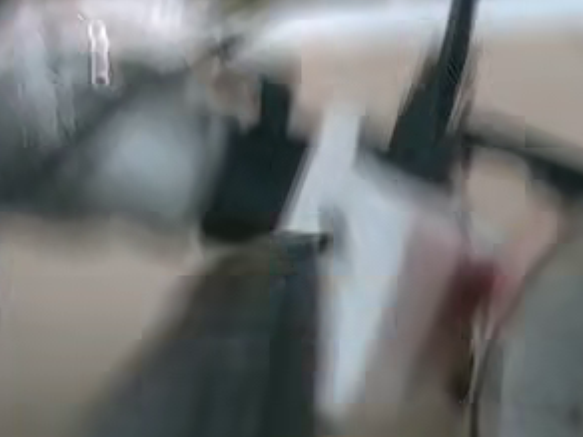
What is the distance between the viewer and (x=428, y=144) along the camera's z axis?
8.18 inches

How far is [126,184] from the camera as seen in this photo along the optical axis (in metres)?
0.23

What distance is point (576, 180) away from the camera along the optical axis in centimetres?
21.5

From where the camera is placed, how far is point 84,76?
224mm

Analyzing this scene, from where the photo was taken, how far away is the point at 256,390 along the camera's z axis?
6.7 cm

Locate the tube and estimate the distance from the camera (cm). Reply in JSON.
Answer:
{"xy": [382, 284], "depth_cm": 17.0}

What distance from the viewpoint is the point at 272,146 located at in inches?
9.68

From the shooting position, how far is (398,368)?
0.18 m

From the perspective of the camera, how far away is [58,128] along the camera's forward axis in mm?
225
